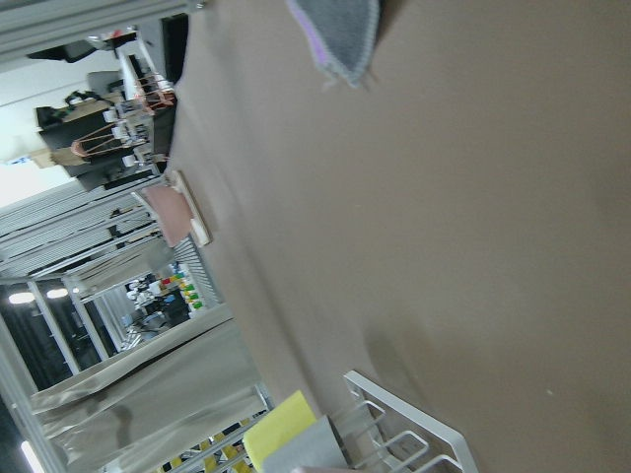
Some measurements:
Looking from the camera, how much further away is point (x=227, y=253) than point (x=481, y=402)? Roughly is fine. 78 cm
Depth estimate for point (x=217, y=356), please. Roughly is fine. 216 cm
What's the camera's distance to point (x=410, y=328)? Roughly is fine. 40 cm
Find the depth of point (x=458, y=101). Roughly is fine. 23 cm
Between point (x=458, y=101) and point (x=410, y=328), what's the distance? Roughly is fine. 22 cm
